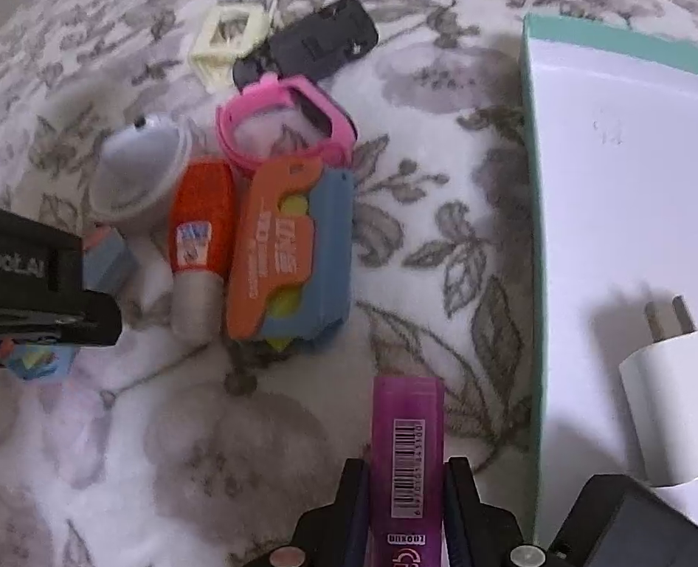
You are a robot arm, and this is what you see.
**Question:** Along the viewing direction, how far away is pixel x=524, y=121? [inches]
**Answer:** 7.0 inches.

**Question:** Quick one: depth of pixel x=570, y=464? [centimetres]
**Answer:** 11.7 centimetres.

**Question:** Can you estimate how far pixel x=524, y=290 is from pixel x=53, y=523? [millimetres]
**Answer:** 208 millimetres.

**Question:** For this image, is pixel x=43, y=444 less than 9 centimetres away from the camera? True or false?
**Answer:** False.

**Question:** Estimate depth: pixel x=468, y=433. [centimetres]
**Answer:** 13.0 centimetres.

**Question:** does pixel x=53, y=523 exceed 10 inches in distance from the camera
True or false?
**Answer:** False.

